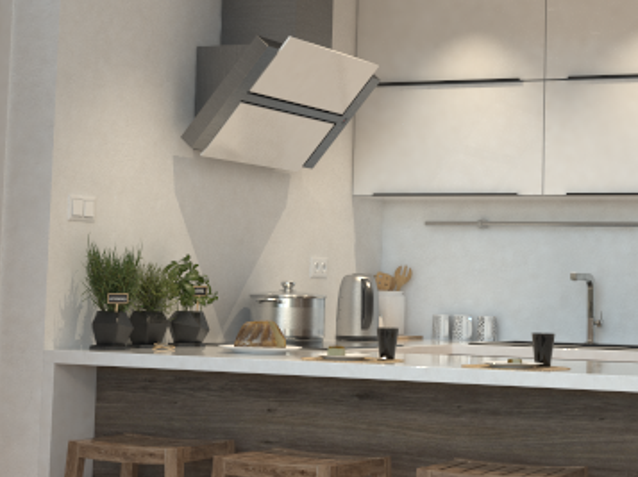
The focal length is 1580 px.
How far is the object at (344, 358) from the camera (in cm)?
460.0
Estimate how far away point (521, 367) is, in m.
4.39
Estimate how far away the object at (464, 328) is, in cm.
678.3
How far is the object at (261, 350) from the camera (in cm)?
495.2
